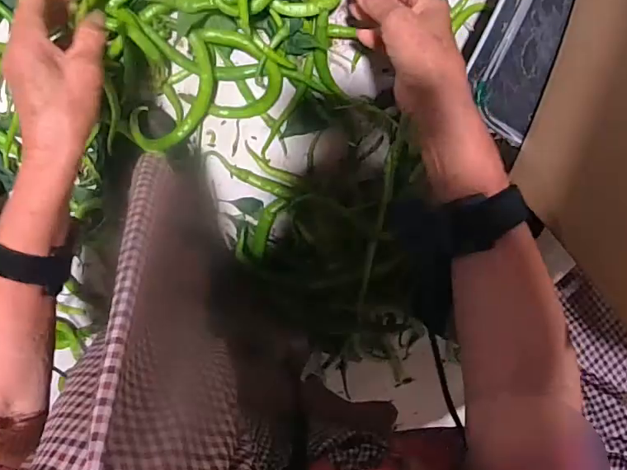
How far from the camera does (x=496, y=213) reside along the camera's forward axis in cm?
32.5

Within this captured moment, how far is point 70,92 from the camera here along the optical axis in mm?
283

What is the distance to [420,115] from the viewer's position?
0.337 m

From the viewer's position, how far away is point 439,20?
327 mm

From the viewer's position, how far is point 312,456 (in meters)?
0.382

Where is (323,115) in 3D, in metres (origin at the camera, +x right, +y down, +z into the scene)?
(0.012, -0.119, 0.502)

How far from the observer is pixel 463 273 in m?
0.341

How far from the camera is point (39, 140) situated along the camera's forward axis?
283 millimetres

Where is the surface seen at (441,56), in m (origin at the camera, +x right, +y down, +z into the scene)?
(0.092, -0.115, 0.321)

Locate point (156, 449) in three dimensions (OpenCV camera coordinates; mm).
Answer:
(-62, 95, 198)

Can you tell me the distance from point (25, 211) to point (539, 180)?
0.410 m

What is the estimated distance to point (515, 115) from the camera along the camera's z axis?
44.6 centimetres

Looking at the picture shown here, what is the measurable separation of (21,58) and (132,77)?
0.172m

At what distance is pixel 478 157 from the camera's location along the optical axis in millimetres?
319
